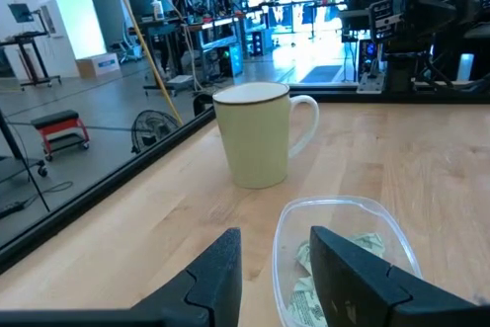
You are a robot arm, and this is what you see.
I'd like to know the vertical offset, gripper frame, from my fingers' line to the mug at (255, 105). Reply in plain English.
To line the gripper up with the mug at (255, 105) in its own frame, it must move 1.3 cm up.
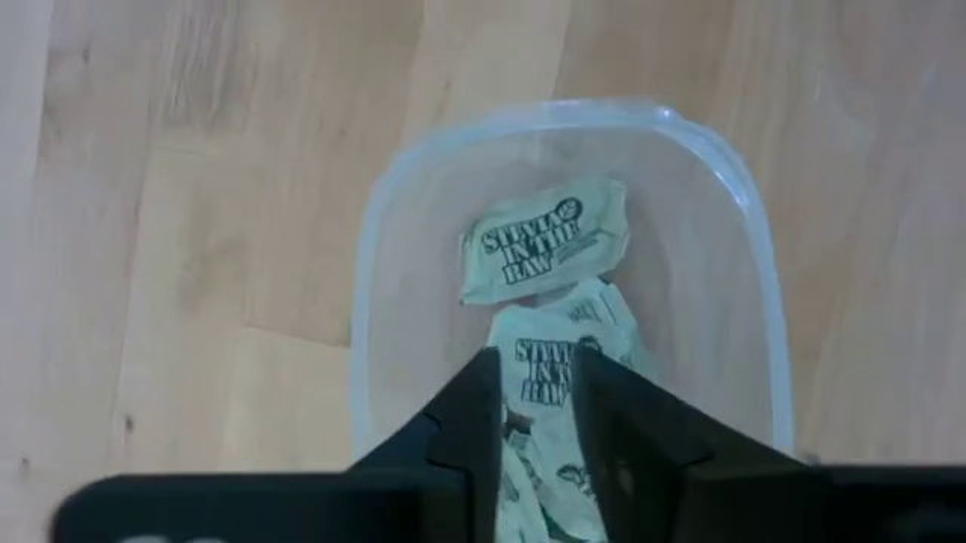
I'd like to know the vertical offset, gripper frame, from my fingers' line to the green-white packet at (545, 240). Reply in plain English.
To line the gripper up with the green-white packet at (545, 240) in its own frame, it must move 1.6 cm up.
